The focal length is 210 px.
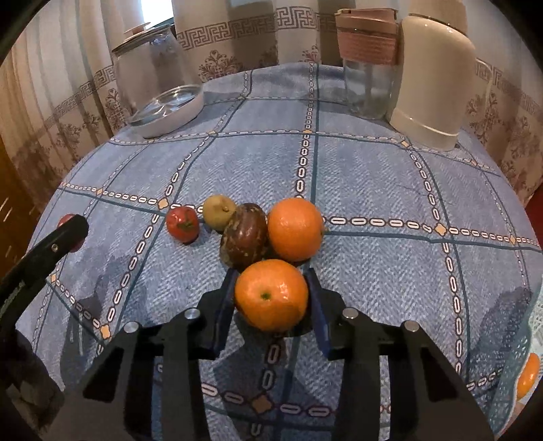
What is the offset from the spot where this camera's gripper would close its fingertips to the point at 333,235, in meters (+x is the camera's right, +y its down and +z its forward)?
(0.044, -0.027, 0.014)

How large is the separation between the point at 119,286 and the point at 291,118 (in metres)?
0.28

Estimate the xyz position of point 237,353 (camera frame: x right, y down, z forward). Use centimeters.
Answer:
(-1.8, 7.6, 10.3)

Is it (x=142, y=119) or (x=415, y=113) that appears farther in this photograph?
(x=142, y=119)

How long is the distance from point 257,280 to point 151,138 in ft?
1.10

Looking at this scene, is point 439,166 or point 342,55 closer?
point 439,166

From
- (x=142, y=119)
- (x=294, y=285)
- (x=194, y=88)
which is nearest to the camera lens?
(x=294, y=285)

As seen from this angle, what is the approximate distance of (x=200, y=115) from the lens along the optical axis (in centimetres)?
31.7

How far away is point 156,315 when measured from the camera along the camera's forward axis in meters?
0.12

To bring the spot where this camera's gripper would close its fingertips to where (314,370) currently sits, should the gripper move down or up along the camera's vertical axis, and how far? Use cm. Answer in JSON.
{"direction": "down", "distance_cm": 4.5}

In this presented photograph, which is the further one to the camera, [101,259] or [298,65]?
[298,65]

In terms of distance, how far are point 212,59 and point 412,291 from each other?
0.54 meters

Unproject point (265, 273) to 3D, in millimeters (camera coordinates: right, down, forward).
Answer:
(-2, 25, 100)

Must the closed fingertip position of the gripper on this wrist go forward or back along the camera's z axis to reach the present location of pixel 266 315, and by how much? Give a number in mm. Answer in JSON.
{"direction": "back", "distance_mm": 37}

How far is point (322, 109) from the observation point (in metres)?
0.28

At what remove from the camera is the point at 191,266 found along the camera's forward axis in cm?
14.2

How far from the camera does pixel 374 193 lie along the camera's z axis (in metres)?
0.16

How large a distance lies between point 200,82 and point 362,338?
1.667 feet

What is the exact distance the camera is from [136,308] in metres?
0.12

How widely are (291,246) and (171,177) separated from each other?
0.517ft

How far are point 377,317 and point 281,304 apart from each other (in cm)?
6.4

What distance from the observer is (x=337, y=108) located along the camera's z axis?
11.02 inches

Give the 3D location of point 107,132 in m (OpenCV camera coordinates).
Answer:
(-0.537, -0.300, 0.490)

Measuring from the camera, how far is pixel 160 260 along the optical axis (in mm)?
147

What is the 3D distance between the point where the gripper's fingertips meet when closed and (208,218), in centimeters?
6.3

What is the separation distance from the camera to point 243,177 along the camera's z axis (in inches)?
7.36

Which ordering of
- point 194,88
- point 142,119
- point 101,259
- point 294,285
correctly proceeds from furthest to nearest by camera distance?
point 194,88
point 142,119
point 101,259
point 294,285
